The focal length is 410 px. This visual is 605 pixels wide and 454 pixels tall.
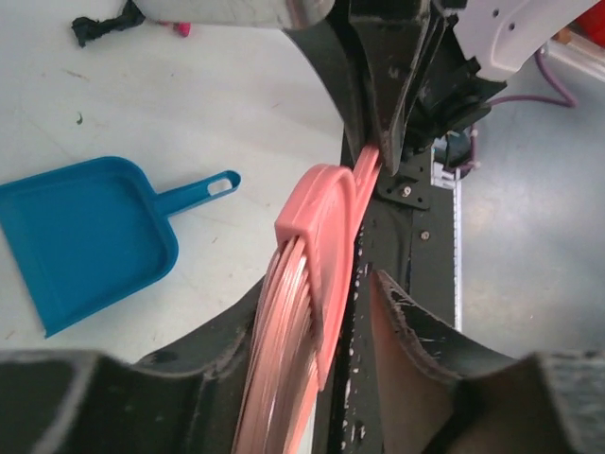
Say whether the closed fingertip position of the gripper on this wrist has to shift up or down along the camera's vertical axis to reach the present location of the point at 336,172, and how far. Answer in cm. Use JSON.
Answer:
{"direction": "up", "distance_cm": 3.4}

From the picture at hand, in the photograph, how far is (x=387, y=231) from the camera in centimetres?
43.6

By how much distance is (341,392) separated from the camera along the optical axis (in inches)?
14.61

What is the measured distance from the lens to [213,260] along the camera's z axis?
1.225 feet

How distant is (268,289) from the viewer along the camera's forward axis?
0.096m

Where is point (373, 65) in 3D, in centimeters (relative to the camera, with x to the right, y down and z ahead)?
(2.7, -6.0, 14.8)

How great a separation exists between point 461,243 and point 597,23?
22.40 inches

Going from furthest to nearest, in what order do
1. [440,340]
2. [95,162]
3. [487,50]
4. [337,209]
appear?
[95,162] → [487,50] → [337,209] → [440,340]

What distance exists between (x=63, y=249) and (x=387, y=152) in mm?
277

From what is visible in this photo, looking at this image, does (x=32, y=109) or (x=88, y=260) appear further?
(x=32, y=109)

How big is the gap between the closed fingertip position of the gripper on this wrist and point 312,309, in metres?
0.035

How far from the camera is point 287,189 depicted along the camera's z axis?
419 mm

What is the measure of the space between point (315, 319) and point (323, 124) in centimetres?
36.9

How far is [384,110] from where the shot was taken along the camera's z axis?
170mm

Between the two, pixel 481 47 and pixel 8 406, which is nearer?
pixel 8 406

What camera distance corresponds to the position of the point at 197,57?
1.425 ft

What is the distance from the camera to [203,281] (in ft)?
1.198

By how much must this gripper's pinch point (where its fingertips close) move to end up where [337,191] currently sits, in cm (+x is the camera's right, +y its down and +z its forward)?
(0.1, -2.9, -2.5)

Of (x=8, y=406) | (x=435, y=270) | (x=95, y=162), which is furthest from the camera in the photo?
(x=435, y=270)

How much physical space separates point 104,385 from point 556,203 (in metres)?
0.628

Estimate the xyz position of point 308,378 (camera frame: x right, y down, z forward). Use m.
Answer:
(0.002, 0.047, 0.126)

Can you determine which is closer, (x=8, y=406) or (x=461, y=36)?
(x=8, y=406)

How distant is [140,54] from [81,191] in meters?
0.156

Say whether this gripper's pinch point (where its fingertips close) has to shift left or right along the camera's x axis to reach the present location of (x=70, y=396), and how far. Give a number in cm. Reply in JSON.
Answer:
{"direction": "left", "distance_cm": 2.8}

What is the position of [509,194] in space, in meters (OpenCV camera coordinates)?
(0.274, -0.043, 0.515)

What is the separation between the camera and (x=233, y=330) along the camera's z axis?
0.288 feet

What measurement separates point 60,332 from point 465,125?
0.403 meters
